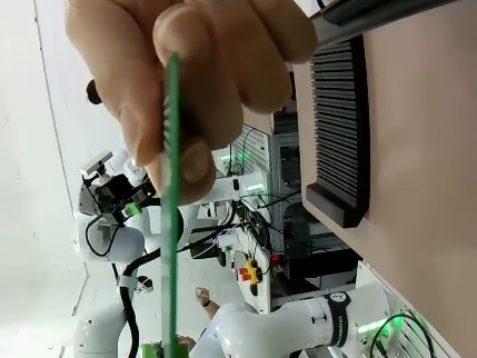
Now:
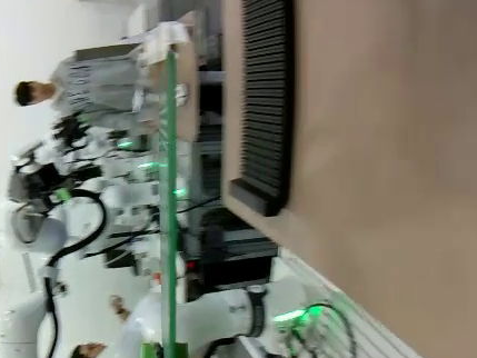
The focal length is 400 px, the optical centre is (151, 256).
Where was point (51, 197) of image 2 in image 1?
[122, 211]
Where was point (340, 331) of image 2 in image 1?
[421, 344]
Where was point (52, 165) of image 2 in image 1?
[123, 175]
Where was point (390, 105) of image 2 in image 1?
[470, 114]
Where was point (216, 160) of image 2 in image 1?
[296, 152]
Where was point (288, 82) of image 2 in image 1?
[361, 83]
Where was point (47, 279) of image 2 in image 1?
[124, 288]
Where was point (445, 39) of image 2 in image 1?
out of view
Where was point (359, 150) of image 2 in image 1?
[439, 163]
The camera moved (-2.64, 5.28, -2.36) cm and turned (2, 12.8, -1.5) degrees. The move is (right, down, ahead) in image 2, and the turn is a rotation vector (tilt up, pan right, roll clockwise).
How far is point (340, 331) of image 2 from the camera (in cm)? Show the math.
Match in image 1: (421, 344)
Lens distortion: too large to triangulate
Depth by eye ≈ 78.3 cm
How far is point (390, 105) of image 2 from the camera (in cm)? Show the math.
Match in image 1: (470, 114)
Lens distortion: too large to triangulate
Depth by eye ≈ 39.6 cm
